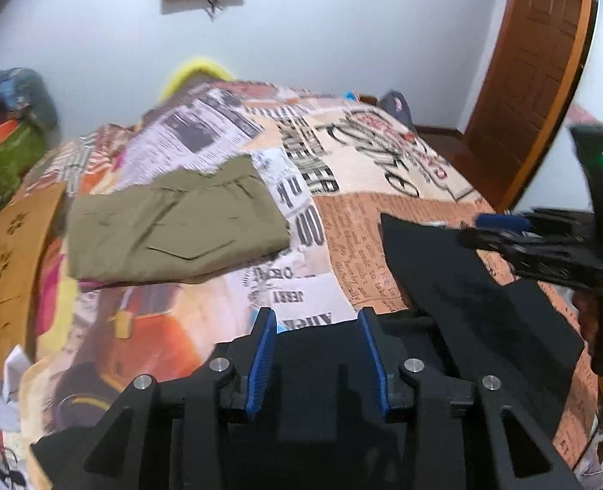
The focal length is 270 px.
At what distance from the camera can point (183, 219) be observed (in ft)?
1.02

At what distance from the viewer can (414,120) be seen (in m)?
1.78

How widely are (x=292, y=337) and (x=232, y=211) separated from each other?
187 millimetres

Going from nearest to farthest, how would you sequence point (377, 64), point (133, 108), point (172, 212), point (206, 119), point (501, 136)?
1. point (172, 212)
2. point (206, 119)
3. point (133, 108)
4. point (377, 64)
5. point (501, 136)

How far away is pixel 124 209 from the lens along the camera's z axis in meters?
0.31

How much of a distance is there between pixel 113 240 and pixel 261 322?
28.7 cm

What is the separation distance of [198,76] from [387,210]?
130.0 cm

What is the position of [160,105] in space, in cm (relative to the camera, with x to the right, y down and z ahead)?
(-39.1, -38.1, 57.4)

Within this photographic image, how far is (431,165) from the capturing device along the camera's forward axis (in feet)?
1.46

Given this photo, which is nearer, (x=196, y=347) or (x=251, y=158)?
(x=196, y=347)

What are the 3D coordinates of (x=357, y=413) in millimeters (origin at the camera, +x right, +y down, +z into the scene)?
(37, 115, 150)

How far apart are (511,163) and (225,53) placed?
2.06 m

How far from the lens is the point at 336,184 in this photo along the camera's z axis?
1.138 ft

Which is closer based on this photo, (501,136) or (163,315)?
(163,315)

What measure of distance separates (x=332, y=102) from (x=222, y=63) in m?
0.92

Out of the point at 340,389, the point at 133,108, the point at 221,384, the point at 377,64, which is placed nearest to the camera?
the point at 221,384

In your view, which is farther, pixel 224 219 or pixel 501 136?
pixel 501 136

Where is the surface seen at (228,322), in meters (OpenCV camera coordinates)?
(-0.077, 0.079, 0.257)

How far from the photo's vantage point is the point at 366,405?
153mm

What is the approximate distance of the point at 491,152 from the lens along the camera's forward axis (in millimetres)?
1624

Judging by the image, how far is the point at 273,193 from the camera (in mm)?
361

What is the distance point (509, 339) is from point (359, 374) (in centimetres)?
19.0

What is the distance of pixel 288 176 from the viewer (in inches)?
14.68
